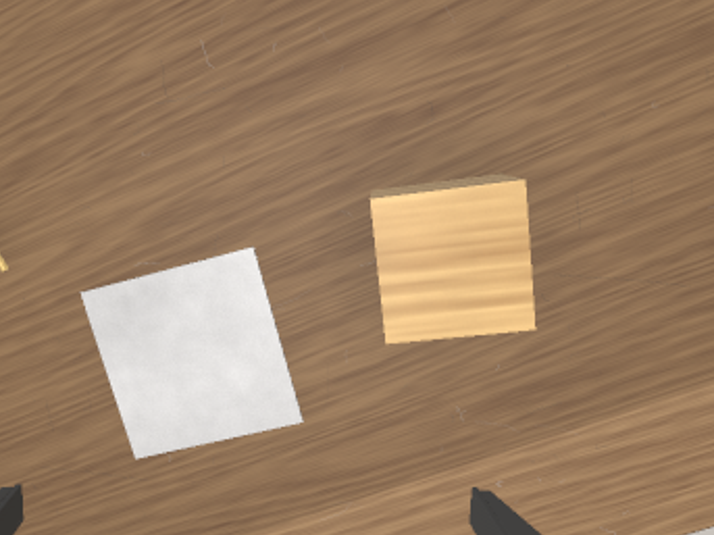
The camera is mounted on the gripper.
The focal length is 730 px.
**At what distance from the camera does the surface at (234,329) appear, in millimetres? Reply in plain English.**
About 361 mm.

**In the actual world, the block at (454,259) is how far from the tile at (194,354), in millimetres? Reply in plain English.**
approx 147 mm

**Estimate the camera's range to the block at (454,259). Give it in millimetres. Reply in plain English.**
Roughly 295 mm from the viewpoint.

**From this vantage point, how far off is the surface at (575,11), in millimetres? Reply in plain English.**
That's 336 mm.

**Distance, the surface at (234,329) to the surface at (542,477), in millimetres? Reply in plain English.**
Looks like 170 mm.

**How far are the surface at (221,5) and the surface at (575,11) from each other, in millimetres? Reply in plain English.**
It's about 157 mm.

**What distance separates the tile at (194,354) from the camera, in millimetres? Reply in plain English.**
Approximately 364 mm.

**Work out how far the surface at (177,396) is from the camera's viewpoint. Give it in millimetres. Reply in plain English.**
It's about 368 mm away.

